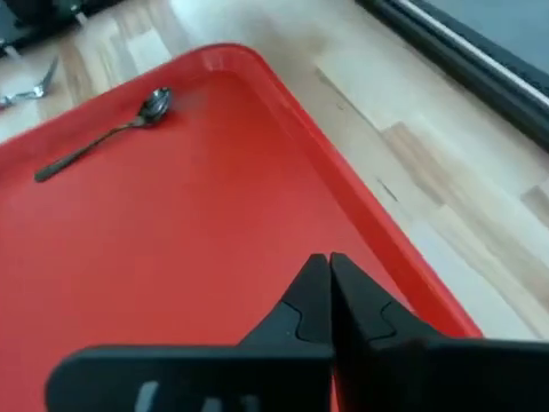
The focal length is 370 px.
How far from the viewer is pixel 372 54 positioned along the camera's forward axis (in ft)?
1.310

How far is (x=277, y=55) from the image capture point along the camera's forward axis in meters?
0.429

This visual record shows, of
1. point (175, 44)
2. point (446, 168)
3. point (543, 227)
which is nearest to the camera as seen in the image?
point (543, 227)

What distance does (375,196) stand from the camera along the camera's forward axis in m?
0.312

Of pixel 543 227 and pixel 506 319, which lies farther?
pixel 543 227

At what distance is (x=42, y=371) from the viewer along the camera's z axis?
29.1 centimetres

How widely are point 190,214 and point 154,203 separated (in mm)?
41

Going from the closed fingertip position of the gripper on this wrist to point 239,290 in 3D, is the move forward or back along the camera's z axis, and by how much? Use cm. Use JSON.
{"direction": "forward", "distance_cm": 18.4}

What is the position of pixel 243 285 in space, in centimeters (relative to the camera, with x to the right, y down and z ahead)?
(-2.5, 6.3, 29.4)

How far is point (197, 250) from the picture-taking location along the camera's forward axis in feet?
1.045

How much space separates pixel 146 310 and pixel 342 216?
175 millimetres

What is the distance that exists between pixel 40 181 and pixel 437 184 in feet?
1.290

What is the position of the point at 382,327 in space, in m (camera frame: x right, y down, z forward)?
(0.019, 0.021, 0.063)

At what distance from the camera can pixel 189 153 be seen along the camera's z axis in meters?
0.376

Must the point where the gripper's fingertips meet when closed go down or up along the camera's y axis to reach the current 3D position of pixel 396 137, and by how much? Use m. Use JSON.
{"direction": "up", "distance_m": 0.082}

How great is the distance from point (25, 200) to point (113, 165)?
3.82 inches

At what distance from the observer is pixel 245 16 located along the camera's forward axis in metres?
0.481

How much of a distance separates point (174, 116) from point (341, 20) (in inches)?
8.97

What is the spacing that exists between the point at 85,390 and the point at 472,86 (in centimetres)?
39.2

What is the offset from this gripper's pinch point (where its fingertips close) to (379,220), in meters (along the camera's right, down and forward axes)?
(0.065, -0.009, 0.169)

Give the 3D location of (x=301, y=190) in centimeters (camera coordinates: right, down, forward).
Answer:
(2.4, -1.3, 32.6)

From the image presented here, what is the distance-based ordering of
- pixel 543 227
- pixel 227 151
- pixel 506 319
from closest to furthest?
pixel 506 319
pixel 543 227
pixel 227 151

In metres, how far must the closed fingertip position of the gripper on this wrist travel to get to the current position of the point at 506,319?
0.204

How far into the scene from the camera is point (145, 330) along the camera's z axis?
0.292 meters

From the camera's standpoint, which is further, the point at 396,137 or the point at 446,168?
the point at 396,137

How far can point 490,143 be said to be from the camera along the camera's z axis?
31.5cm

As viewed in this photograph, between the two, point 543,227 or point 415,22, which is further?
point 415,22
